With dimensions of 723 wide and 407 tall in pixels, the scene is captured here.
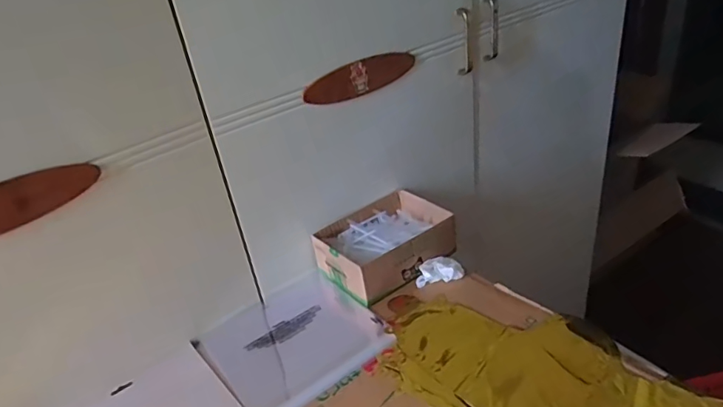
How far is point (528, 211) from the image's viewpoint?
4.903ft

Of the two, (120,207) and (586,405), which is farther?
(120,207)

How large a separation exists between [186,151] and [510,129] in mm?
977

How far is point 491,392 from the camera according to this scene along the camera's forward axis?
55.8 cm

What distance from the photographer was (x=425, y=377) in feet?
1.967

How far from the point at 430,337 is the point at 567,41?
3.001 ft

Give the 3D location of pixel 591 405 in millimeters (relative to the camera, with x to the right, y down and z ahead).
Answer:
(242, 214, 536)

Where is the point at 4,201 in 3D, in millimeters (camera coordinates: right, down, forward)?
(-356, -2, 507)

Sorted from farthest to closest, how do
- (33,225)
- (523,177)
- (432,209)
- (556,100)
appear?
1. (523,177)
2. (556,100)
3. (432,209)
4. (33,225)

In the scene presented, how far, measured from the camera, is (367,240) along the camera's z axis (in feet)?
2.492

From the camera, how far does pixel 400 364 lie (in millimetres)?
620

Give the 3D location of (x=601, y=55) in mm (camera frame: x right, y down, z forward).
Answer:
(565, -348, 1197)

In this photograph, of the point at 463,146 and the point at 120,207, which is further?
the point at 463,146

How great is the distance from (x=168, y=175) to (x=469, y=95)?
1.696 ft

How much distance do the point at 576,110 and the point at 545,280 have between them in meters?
0.529

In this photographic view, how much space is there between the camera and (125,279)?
0.676 metres

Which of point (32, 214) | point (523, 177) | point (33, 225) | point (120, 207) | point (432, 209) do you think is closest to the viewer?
point (32, 214)

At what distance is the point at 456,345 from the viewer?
0.634 metres

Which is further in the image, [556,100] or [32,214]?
[556,100]

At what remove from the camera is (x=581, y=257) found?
4.852ft

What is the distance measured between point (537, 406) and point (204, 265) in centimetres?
47.4

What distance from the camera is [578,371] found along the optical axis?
22.91 inches

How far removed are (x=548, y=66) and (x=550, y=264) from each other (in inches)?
22.97
